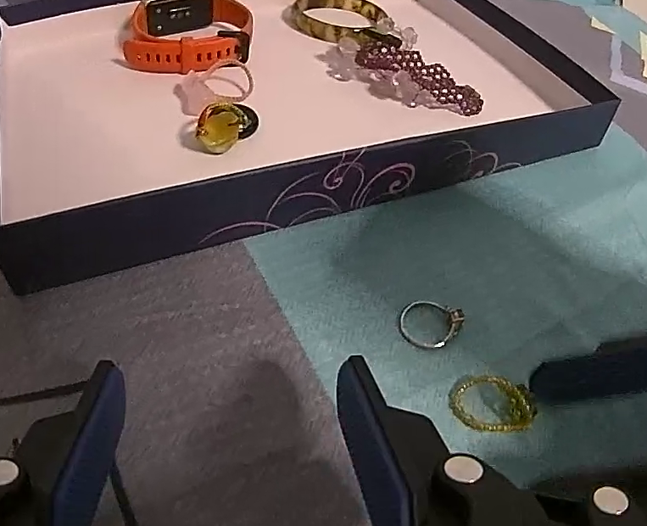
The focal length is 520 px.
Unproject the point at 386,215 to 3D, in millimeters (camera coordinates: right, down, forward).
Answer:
(24, -18, 200)

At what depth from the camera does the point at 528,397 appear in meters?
0.156

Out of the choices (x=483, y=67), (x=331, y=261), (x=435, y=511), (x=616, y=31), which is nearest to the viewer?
(x=435, y=511)

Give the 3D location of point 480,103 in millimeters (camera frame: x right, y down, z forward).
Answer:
(85, -82, 259)

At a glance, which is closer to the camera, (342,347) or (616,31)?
(342,347)

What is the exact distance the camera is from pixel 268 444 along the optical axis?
0.135 m

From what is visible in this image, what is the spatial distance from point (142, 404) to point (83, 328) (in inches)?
1.26

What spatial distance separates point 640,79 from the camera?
13.66 inches

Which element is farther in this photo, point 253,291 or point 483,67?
point 483,67

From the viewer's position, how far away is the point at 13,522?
0.203ft

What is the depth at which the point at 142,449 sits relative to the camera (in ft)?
0.417

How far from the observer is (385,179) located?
0.625 feet

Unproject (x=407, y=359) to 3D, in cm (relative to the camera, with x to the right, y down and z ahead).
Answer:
(2.7, 3.0, 16.0)

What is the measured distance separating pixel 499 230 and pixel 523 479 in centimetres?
10.1

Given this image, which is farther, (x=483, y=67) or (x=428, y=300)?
(x=483, y=67)

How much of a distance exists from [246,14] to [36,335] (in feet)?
0.669

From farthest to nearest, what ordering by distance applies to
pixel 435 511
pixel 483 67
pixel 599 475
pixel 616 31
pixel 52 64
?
1. pixel 616 31
2. pixel 483 67
3. pixel 52 64
4. pixel 599 475
5. pixel 435 511

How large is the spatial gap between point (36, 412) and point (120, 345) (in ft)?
0.108

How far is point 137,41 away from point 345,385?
0.648 ft

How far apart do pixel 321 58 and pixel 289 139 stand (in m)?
0.080

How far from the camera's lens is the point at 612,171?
0.819 feet

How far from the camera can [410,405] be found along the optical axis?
0.150 metres

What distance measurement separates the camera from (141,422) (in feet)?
0.433
